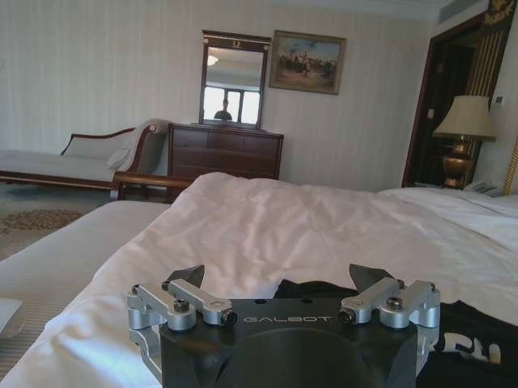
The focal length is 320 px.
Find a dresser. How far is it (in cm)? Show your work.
Location: (202, 149)
Opposite edges: (169, 150), (281, 153)
Apparent size = √((281 - 169)² + (153 - 150)²) = 112 px
True size ≈ 112.0 cm
Depth = focal length · true size / apparent size = 320 · 112.0 / 112 = 320.0 cm
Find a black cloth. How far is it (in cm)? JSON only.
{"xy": [447, 369], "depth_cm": 40.4}
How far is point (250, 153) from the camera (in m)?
3.212
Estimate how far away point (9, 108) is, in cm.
347.7
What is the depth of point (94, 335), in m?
0.368
